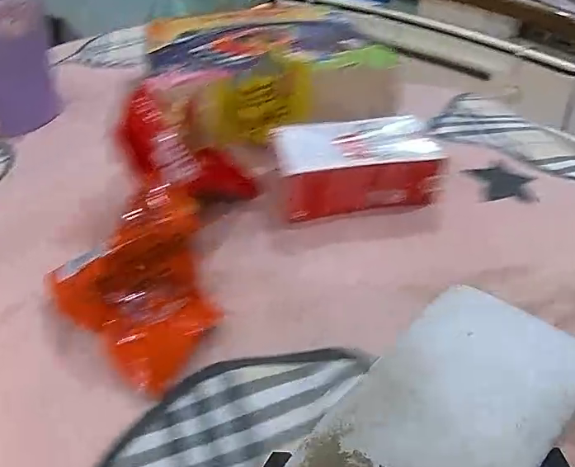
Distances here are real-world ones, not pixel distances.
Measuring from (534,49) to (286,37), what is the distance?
44.97 inches

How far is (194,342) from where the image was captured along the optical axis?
7.61 inches

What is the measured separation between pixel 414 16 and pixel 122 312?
1.52 meters

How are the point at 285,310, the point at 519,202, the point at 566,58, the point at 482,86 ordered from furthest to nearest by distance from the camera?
the point at 482,86 > the point at 566,58 > the point at 519,202 > the point at 285,310

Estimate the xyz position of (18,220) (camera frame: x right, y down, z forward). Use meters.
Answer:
(-0.165, -0.015, 0.281)

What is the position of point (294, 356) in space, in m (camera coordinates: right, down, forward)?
(0.002, 0.046, 0.189)

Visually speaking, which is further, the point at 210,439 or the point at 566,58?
the point at 566,58

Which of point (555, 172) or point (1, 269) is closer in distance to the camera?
point (1, 269)

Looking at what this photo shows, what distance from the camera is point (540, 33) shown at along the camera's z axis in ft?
4.25

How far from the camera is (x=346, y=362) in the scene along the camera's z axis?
0.18m

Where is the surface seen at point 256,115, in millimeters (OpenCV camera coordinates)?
(-19, -68, 290)

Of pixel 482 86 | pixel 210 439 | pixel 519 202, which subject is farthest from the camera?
pixel 482 86

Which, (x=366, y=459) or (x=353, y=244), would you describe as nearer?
(x=366, y=459)

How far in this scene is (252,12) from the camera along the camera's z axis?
1.470ft

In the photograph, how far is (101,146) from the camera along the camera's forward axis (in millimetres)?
349

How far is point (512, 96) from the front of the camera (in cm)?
131.5

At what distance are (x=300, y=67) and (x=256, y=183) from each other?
7.2 centimetres

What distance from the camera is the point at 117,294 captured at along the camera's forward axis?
19.3cm

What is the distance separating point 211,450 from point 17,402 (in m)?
0.09

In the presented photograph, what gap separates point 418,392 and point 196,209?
0.19 m

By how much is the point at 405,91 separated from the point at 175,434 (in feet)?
1.15

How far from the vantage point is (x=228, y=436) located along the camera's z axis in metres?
0.16

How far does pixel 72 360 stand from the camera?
193mm
